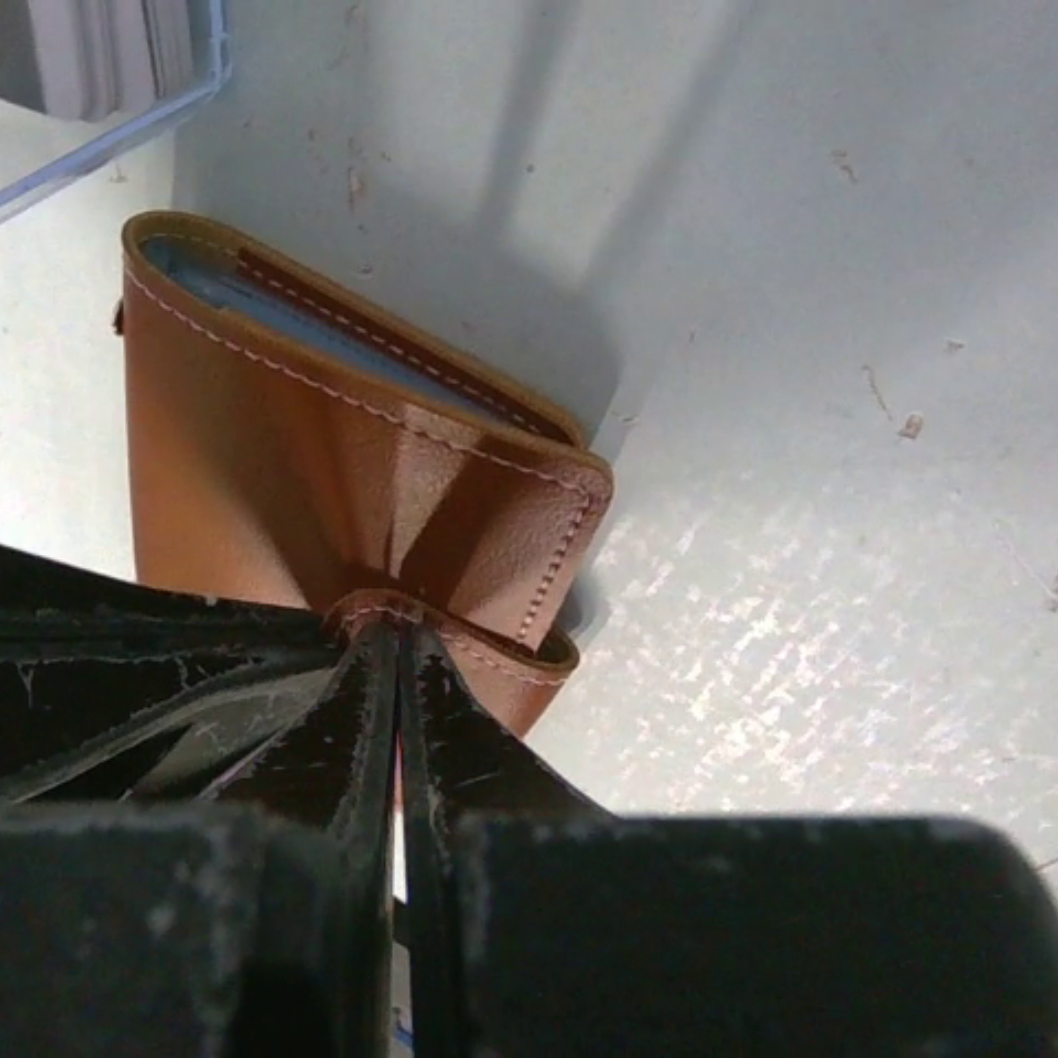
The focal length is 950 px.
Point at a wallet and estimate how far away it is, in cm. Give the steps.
Position in the image: (364, 483)
Opposite edges: (125, 381), (578, 562)
Apparent span = sqrt((578 - 125)^2 + (562 - 381)^2) = 488 px
Physical span: about 7.6 cm
Depth = focal length * physical span / apparent span = 950 * 7.6 / 488 = 14.8 cm
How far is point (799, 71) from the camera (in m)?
0.092
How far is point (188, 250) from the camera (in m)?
0.138
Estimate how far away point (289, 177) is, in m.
0.129
